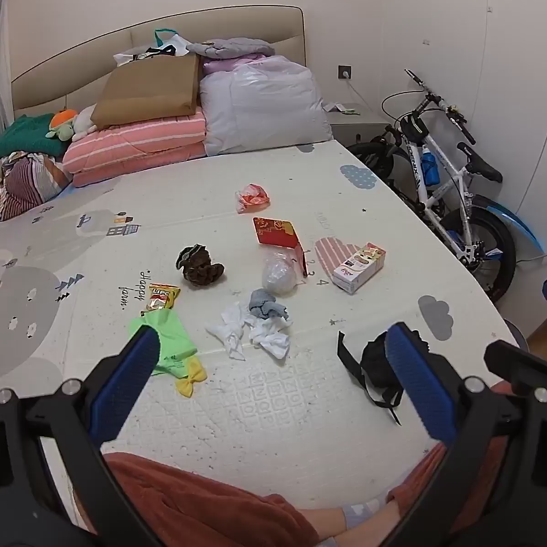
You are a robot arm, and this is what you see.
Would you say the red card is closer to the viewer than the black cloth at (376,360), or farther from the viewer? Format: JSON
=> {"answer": "farther"}
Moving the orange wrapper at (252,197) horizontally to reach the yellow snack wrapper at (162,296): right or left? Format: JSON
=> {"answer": "left"}
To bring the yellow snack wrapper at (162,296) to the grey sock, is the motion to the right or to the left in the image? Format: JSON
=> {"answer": "right"}
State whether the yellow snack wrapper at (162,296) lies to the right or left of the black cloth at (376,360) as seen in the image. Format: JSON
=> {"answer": "left"}
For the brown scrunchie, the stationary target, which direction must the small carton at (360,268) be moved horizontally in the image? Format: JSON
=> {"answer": "left"}
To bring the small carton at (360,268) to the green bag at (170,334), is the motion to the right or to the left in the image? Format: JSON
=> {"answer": "left"}
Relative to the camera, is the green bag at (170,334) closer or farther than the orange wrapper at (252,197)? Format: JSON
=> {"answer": "closer"}
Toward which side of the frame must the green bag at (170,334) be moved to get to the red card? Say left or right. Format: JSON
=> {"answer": "right"}
